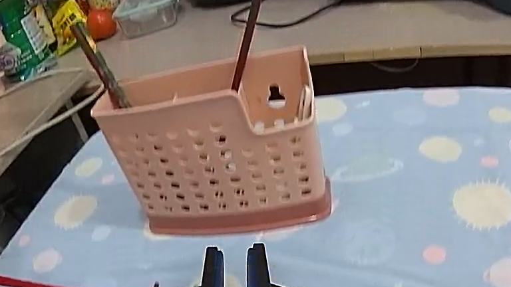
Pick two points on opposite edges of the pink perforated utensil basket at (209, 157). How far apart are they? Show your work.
Real size ≈ 15.8 cm
Opposite edges: (196, 66), (226, 232)
Size in the image = √((226 − 196)² + (232 − 66)²) = 169 px
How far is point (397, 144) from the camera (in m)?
0.428
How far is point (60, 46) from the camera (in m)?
0.931
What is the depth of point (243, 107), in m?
0.307
